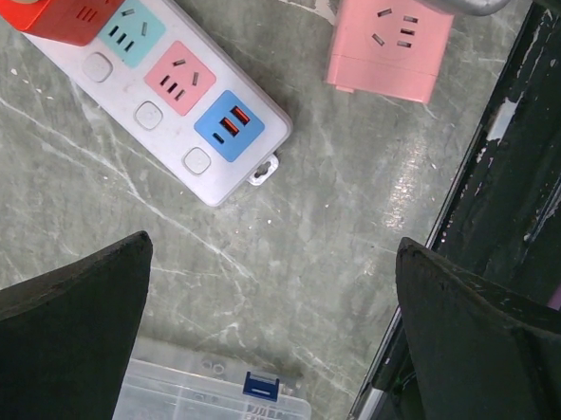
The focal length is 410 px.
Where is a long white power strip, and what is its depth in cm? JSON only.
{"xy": [153, 69], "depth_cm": 25.4}
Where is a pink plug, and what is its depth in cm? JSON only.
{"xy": [390, 40], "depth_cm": 21.8}
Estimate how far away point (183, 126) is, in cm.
26.2
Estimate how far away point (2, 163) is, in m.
0.305
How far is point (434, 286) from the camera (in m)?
0.108
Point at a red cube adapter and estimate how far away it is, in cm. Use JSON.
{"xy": [65, 17], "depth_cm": 20.9}
